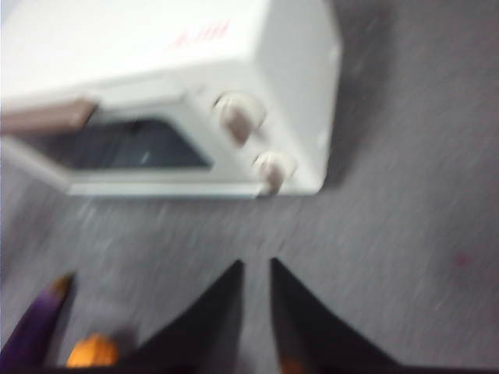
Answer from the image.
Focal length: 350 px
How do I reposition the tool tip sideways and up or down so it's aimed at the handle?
left: 5.6in and up: 0.9in
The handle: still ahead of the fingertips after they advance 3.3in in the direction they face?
yes
